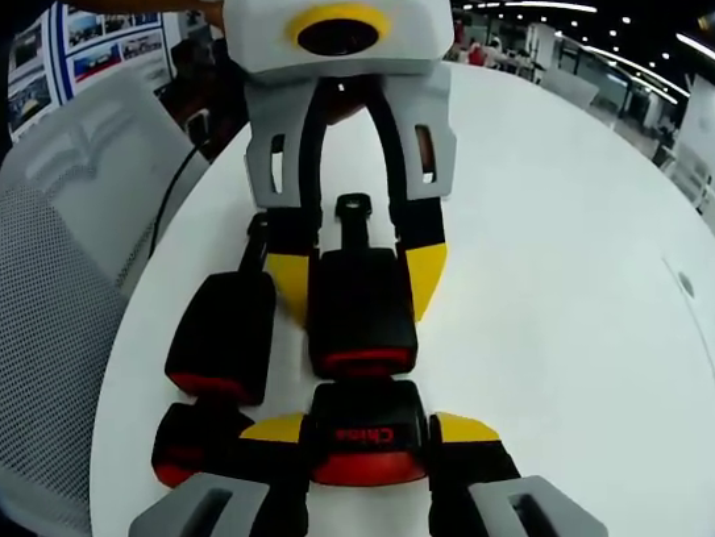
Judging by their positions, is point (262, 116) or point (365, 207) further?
point (365, 207)

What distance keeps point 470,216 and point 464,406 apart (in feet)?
0.546

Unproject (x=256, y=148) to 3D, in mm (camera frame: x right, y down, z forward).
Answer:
(-49, -58, 120)

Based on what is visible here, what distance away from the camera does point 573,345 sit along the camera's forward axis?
0.487 feet

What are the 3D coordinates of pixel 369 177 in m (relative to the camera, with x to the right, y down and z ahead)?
(0.012, -0.095, 0.278)

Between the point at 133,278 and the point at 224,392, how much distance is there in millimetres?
185

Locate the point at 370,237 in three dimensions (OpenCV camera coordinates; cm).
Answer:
(1.0, -2.4, 21.7)

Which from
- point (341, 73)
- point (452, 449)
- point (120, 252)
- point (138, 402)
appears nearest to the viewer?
point (452, 449)

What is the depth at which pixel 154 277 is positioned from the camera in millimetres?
196

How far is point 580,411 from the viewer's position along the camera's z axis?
0.118 m

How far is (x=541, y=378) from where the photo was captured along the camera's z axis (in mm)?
137

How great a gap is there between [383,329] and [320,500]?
0.095m

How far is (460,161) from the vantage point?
307 millimetres

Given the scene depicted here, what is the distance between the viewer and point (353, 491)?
10.4 cm

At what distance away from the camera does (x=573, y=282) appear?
18.5cm

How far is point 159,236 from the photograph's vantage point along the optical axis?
240 millimetres

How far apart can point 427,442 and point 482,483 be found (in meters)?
0.044

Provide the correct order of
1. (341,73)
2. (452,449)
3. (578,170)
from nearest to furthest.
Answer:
(452,449)
(341,73)
(578,170)

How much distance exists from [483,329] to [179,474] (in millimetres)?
189

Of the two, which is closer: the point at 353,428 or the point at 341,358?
the point at 353,428

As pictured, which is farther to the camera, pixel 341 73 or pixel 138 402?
pixel 138 402

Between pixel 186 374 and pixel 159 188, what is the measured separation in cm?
24.5

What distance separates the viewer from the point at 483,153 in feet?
1.076
